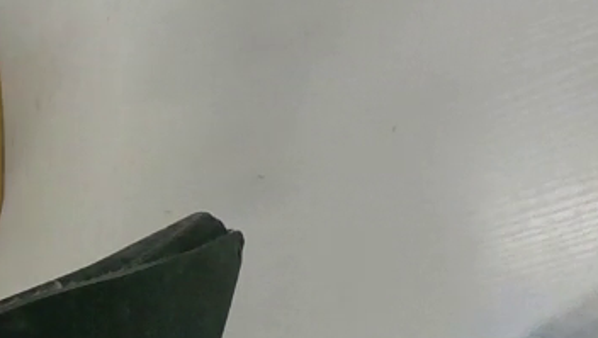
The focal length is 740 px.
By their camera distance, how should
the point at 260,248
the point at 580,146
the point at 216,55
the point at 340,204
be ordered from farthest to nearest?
the point at 216,55 > the point at 260,248 > the point at 340,204 > the point at 580,146

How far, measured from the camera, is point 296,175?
0.47 meters

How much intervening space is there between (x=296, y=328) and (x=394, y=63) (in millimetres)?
172

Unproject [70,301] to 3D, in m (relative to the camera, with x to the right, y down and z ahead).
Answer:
(-0.029, 0.017, 0.104)

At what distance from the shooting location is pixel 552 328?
0.35 meters

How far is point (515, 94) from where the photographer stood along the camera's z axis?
0.38m

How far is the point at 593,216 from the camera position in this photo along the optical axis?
34.3 cm

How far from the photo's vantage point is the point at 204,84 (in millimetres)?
540

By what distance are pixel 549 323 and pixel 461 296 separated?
0.171ft

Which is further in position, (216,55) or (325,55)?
(216,55)

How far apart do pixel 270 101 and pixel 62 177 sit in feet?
0.74

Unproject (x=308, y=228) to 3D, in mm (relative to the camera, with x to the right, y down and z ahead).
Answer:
(8, 37, 463)

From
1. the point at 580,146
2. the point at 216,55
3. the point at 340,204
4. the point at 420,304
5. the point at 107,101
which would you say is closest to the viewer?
the point at 580,146

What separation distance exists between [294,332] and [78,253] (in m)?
0.23

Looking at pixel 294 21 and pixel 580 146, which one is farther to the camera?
pixel 294 21

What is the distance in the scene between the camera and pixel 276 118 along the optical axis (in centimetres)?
49.2

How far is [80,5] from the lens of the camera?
650 millimetres

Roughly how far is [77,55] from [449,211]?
1.234ft

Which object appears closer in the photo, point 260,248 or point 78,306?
point 78,306

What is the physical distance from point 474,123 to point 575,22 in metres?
0.08

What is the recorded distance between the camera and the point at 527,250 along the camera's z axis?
365mm

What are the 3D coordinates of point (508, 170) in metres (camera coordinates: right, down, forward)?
(0.111, 0.001, 0.377)

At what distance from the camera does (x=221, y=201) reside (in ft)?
1.69
